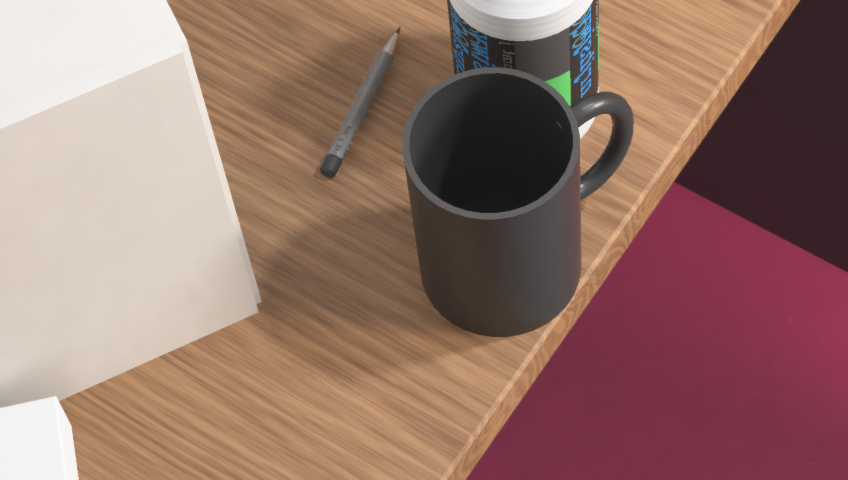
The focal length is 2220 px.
**how much behind pixel (457, 139) is pixel (801, 155)**
Pixel (801, 155) sits 85.9 cm further back.

**how far away is the mug seen at (497, 168) from the camera in this shot**
103.7 cm, roughly.

**From where this photo was taken, how far away is the pen seen at (359, 108)?**
It's about 108.5 cm away.

